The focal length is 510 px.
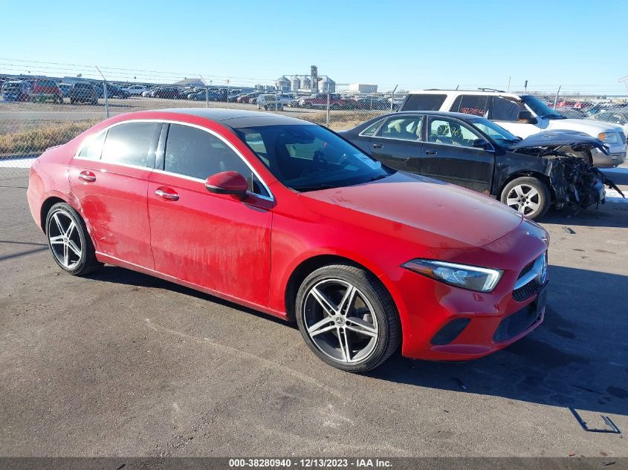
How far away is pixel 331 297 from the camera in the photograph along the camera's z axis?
134 inches

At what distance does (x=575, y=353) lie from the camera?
370cm

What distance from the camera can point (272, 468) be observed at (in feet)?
8.27

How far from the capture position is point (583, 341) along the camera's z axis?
3.88 metres

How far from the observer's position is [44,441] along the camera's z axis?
2666 mm

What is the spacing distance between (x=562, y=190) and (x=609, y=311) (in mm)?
3546

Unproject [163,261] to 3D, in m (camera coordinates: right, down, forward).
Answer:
(-1.23, 0.22, 4.18)

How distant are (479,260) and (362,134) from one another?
20.3ft

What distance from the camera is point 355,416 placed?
9.59 feet

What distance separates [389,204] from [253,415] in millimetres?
1619

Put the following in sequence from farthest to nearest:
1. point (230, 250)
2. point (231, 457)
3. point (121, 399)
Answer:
point (230, 250) > point (121, 399) > point (231, 457)

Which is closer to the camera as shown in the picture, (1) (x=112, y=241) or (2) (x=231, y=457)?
(2) (x=231, y=457)

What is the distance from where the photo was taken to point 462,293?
299 cm

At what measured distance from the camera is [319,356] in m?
3.49

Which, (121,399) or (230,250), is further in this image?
(230,250)

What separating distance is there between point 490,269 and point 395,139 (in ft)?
19.2

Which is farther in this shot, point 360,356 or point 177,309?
point 177,309

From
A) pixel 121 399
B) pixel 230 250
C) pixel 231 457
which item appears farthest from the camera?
pixel 230 250

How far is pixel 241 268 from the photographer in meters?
3.71

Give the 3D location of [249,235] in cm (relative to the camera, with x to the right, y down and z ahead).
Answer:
(-46, 0, 362)

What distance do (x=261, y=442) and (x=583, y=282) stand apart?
3913 millimetres

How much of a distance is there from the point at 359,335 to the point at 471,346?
70 cm

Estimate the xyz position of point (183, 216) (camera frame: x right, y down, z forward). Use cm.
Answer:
(-101, -14, 394)
